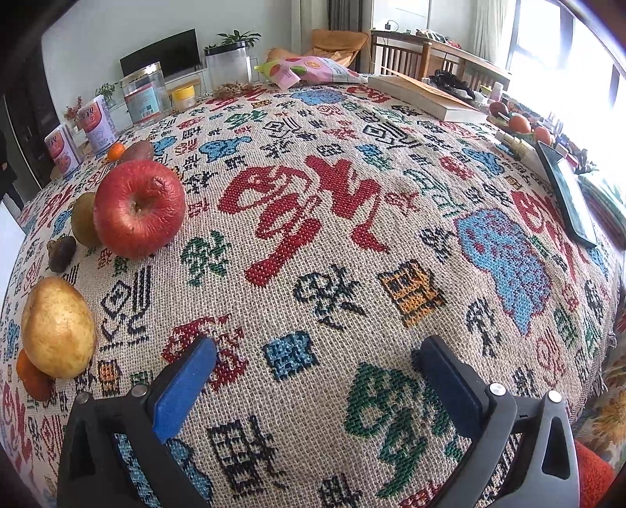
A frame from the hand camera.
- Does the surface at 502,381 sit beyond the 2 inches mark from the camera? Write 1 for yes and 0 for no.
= 1
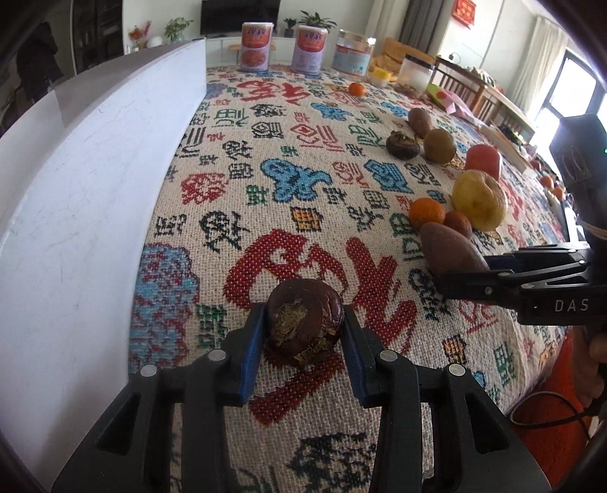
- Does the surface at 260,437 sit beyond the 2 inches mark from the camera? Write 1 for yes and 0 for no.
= 1
